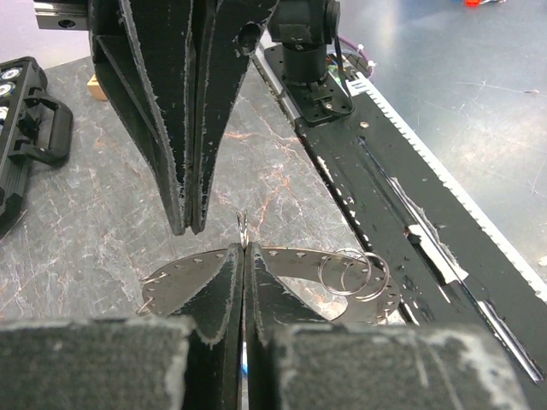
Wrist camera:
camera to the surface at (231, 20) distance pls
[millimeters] 102 millimeters
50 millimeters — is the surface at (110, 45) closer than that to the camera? no
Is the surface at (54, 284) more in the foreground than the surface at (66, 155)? yes
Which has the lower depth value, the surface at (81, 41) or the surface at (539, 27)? the surface at (539, 27)
